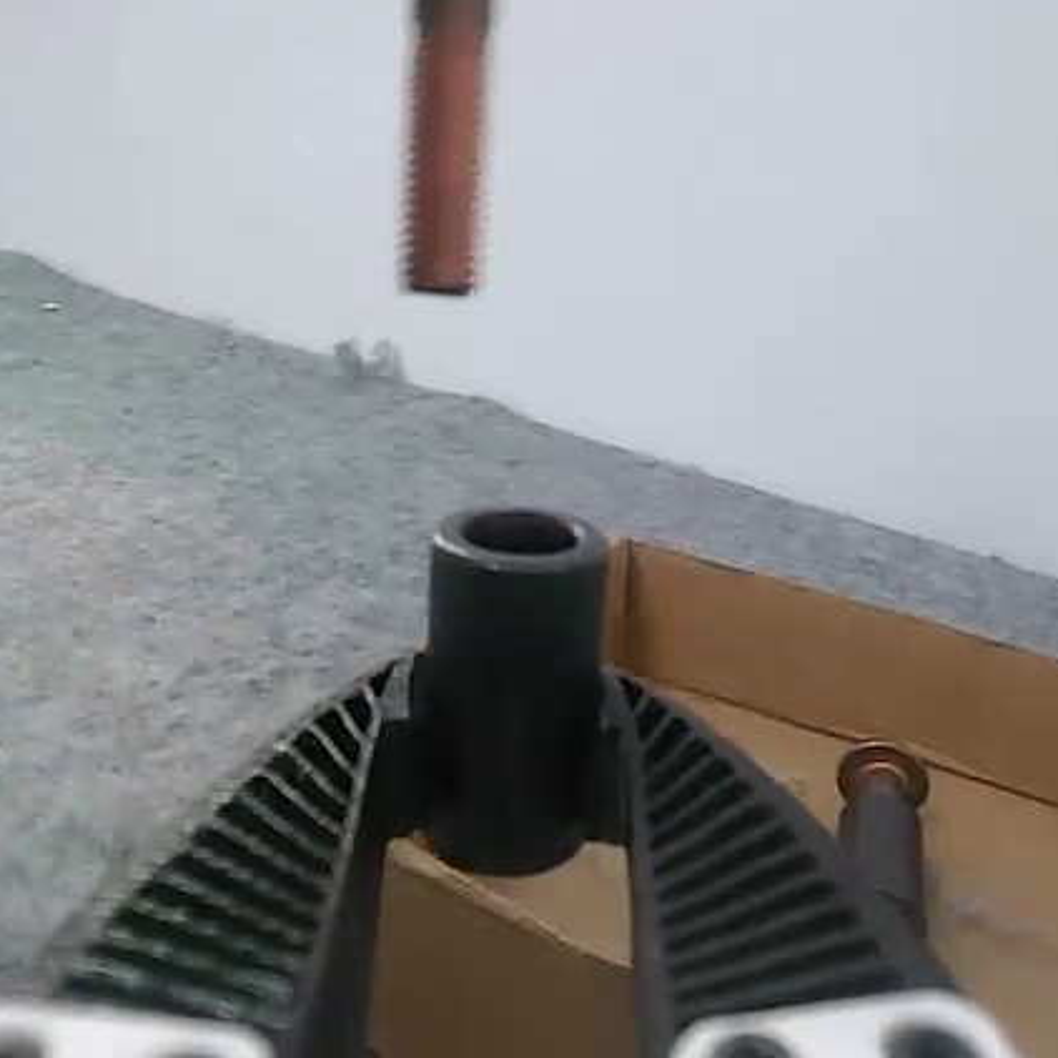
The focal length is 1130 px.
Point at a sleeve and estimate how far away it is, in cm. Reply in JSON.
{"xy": [512, 673], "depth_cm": 11.2}
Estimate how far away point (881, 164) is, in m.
0.387
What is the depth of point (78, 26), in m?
0.537
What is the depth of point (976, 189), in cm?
37.5
